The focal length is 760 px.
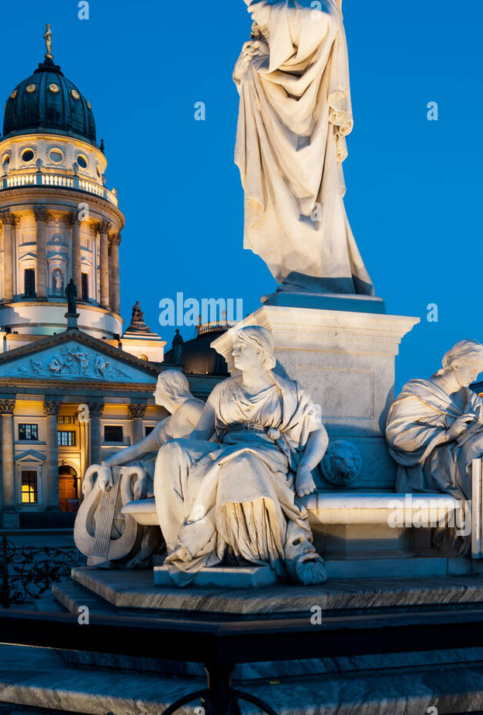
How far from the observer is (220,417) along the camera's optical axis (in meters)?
5.00

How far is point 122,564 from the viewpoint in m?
5.68

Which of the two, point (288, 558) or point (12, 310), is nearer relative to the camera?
point (288, 558)

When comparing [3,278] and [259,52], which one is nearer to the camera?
[259,52]

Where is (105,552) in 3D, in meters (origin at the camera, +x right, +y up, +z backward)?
(-1.04, -1.48, -5.78)

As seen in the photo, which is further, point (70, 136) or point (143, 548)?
point (70, 136)

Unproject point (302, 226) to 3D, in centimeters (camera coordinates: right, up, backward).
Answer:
(47, 101, -592)

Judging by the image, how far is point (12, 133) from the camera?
71.6m

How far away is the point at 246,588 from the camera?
160 inches

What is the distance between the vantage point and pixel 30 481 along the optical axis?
60.8 meters

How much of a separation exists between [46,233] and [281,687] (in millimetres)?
68773

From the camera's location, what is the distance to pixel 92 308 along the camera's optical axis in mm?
68207

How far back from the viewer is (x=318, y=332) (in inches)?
216

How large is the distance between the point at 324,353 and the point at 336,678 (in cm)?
246

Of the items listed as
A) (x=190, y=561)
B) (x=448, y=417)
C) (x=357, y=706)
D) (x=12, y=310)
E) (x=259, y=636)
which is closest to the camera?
(x=259, y=636)

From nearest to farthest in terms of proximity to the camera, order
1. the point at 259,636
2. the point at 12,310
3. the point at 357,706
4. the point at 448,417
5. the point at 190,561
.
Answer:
1. the point at 259,636
2. the point at 357,706
3. the point at 190,561
4. the point at 448,417
5. the point at 12,310

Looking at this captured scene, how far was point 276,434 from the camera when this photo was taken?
15.5 ft

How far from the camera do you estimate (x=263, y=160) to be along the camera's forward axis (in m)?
6.05

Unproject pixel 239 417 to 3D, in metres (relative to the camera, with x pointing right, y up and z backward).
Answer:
(-0.02, -0.38, -4.88)

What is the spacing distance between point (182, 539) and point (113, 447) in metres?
58.7

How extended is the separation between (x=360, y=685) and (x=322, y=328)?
8.60 ft

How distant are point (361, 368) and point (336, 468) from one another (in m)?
0.90

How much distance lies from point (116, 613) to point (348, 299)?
2.82 metres
